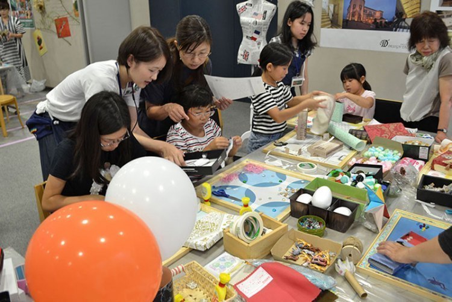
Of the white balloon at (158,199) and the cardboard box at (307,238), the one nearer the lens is the white balloon.
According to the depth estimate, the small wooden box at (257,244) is 1.81 metres from the camera.
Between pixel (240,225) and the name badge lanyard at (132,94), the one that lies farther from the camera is the name badge lanyard at (132,94).
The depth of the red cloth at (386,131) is 2.77 metres.
